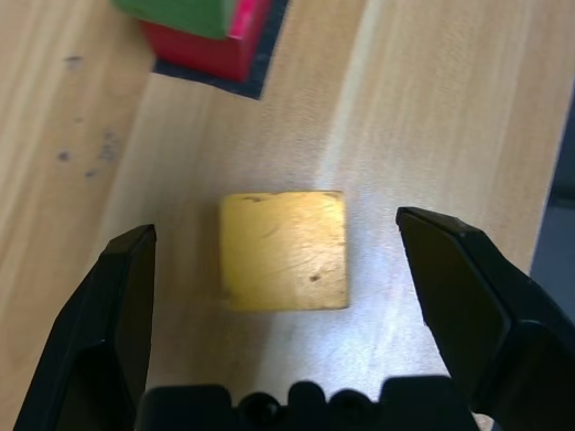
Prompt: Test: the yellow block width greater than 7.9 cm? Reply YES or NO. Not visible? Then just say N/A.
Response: NO

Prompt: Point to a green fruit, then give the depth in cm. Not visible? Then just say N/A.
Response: N/A

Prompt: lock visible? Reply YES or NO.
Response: NO

